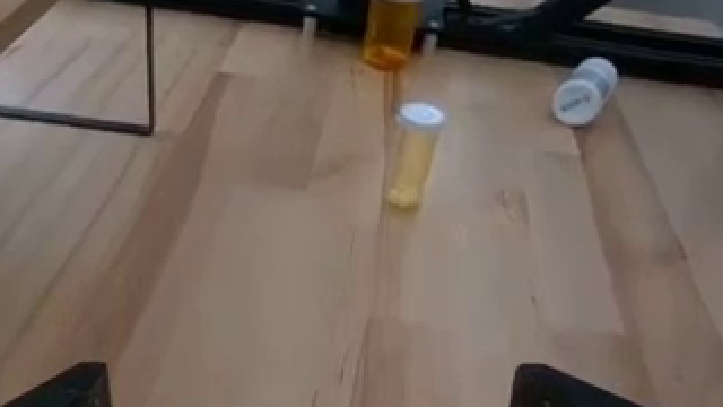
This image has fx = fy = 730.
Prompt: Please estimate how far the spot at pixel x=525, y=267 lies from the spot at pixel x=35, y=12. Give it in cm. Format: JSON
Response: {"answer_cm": 29.5}

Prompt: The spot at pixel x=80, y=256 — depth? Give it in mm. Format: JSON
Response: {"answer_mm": 379}

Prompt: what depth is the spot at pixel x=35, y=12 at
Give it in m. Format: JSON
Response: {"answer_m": 0.285}

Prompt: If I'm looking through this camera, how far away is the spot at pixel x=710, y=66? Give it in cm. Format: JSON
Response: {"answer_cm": 70.8}

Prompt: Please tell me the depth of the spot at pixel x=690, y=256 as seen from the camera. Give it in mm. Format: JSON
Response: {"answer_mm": 477}

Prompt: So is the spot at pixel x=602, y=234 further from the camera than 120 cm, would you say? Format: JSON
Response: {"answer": false}

